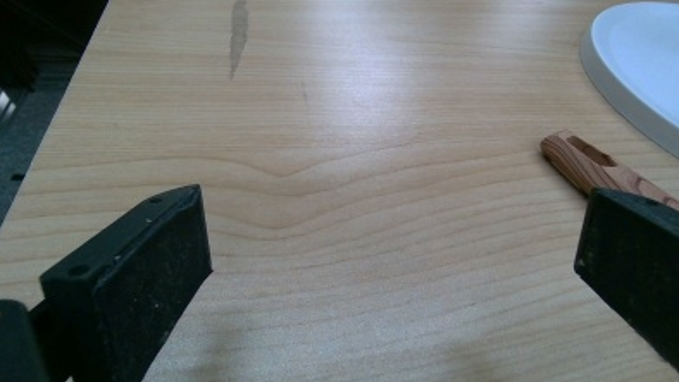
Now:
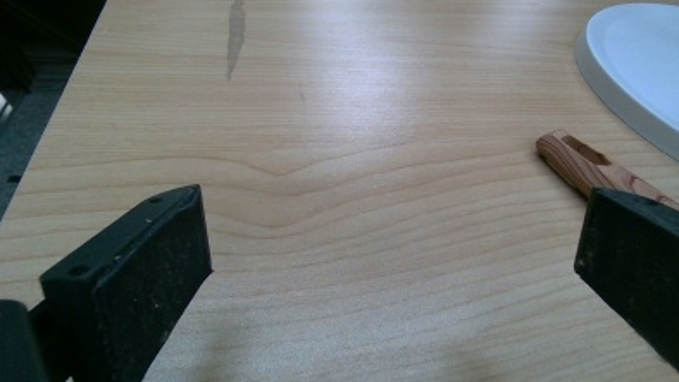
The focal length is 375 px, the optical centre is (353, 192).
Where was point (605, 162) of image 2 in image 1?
[611, 163]
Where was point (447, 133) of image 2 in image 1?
[451, 133]
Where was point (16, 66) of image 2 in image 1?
[19, 64]
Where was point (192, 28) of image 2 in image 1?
[194, 27]
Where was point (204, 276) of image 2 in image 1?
on the gripper
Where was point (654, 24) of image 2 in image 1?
[659, 24]
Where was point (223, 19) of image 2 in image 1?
[225, 18]
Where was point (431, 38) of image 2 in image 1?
[435, 38]
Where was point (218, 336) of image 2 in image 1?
[220, 338]
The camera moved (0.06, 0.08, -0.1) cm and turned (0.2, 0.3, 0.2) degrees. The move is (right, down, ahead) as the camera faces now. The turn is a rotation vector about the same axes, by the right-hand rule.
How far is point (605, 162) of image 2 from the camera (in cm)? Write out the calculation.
Same point in image 1: (611, 163)
Lens distortion: small
Without the rotation = (611, 163) rotated by (-0.2, -0.3, -0.2) degrees = (608, 164)
Disparity in x = 608 - 605 = 3 px, too small to triangulate
Depth by eye ~ 15.6 cm
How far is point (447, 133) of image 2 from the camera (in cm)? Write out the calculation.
Same point in image 1: (451, 133)
Lens distortion: small
Without the rotation = (451, 133) rotated by (-0.2, -0.3, -0.2) degrees = (449, 134)
Disparity in x = 449 - 447 = 2 px, too small to triangulate
Depth by eye ~ 17.9 cm
